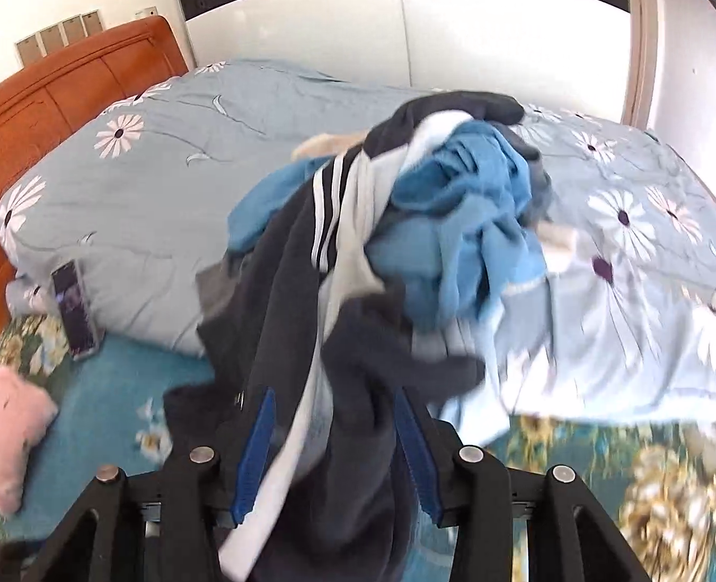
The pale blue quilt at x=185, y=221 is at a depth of 52.9 cm.
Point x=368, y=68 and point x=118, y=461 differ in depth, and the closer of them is point x=118, y=461.
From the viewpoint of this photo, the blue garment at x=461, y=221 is 24.1 cm away.
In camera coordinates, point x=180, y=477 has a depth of 6.0 cm.
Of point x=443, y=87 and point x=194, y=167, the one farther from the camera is point x=443, y=87.
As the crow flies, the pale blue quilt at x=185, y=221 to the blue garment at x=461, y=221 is 49.3 cm.
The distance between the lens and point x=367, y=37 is 104.0 cm.
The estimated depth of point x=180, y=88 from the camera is 75.9 cm.
